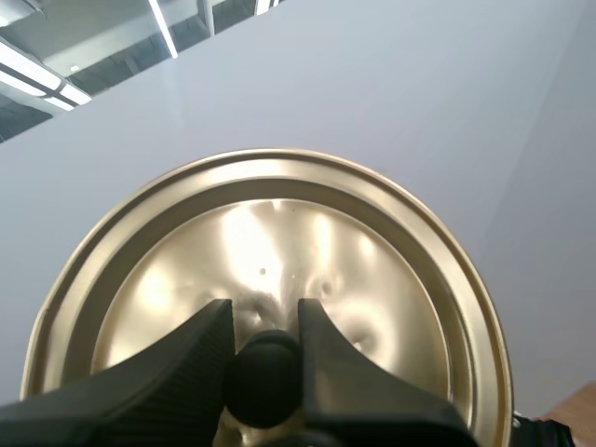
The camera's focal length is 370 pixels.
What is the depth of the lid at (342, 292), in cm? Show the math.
Physical size ≈ 15.7 cm
Endpoints: (68, 263), (493, 308)
Size in the image = √((493 − 68)² + (308 − 263)²) = 427 px
Distance = focal length × physical size ÷ size in the image = 370 × 15.7 ÷ 427 = 13.6 cm
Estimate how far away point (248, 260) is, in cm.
14.6
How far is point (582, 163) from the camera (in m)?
0.581
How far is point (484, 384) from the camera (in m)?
0.125
